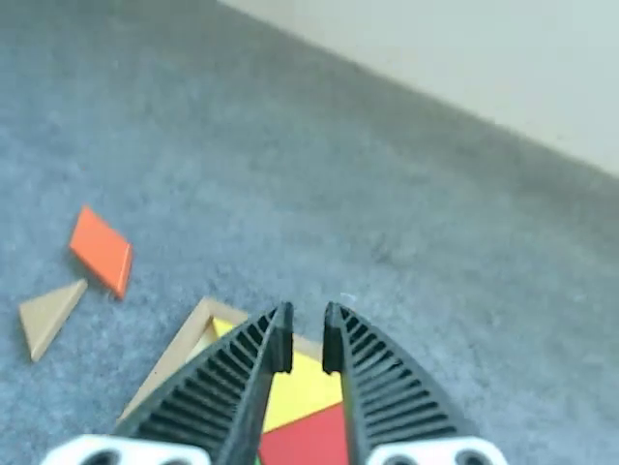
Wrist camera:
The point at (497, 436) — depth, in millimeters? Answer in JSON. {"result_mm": 237}
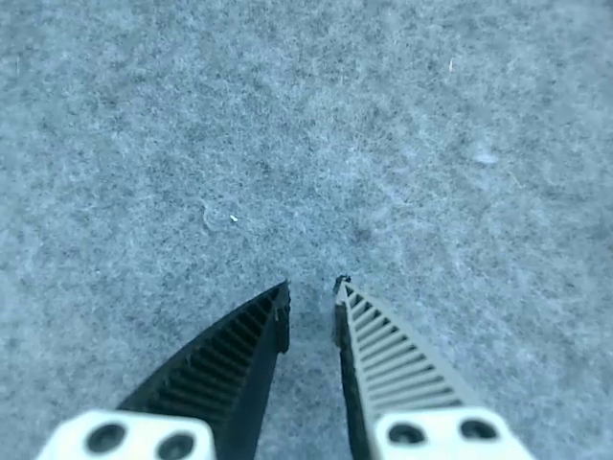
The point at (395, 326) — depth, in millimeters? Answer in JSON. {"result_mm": 103}
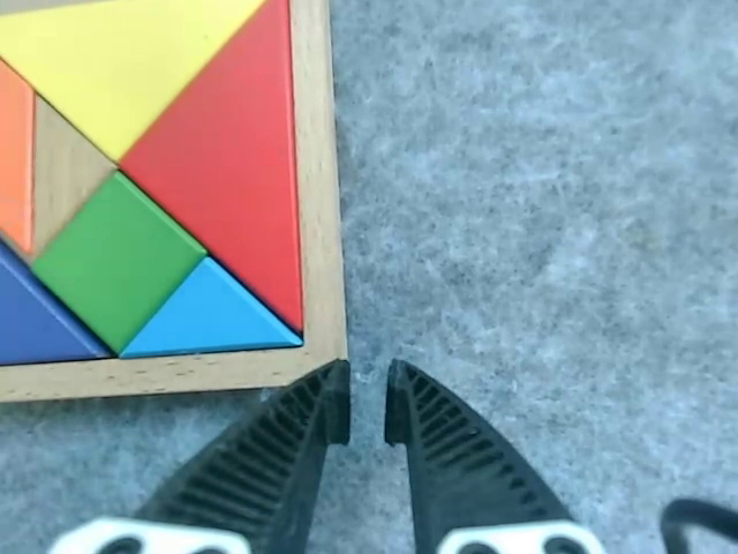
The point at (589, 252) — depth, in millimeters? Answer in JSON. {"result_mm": 137}
